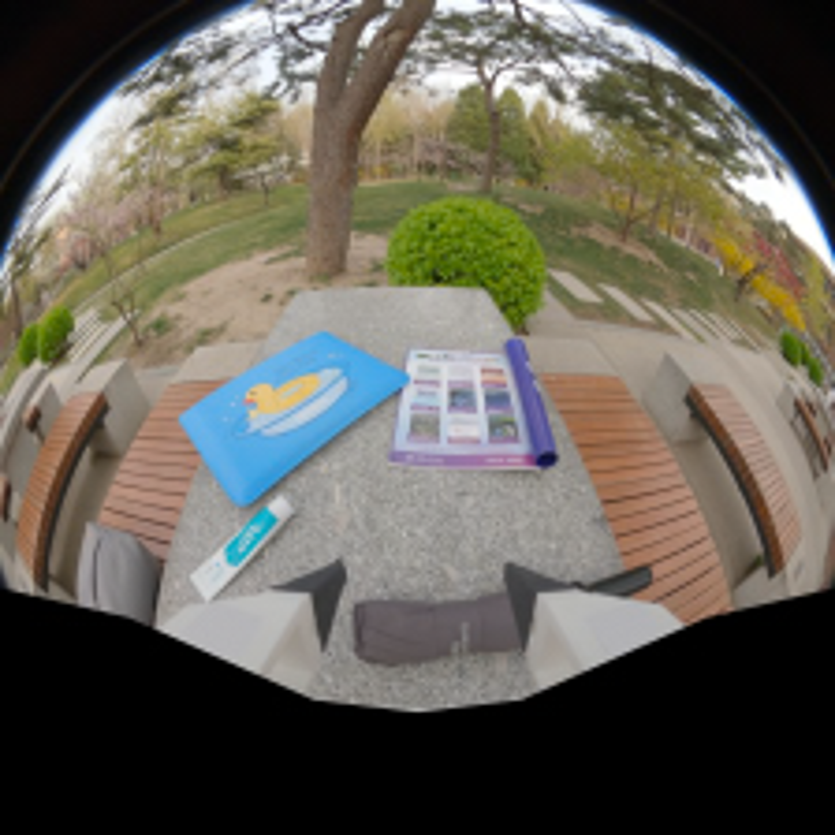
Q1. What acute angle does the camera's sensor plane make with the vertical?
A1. 43 degrees.

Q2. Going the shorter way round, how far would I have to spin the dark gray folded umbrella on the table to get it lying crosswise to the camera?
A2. 4 degrees.

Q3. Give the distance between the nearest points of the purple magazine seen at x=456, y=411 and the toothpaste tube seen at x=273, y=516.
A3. 149 mm.

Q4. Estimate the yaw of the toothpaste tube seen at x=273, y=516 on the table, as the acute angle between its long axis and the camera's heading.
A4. 41 degrees.

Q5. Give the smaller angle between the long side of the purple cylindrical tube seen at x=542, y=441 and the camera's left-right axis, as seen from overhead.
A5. 86 degrees.

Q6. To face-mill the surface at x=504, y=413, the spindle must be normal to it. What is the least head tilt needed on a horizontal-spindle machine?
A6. 87 degrees.

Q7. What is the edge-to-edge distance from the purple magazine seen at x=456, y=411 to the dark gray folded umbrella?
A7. 190 mm.

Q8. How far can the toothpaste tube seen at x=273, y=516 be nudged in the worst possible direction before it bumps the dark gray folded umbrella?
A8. 140 mm.

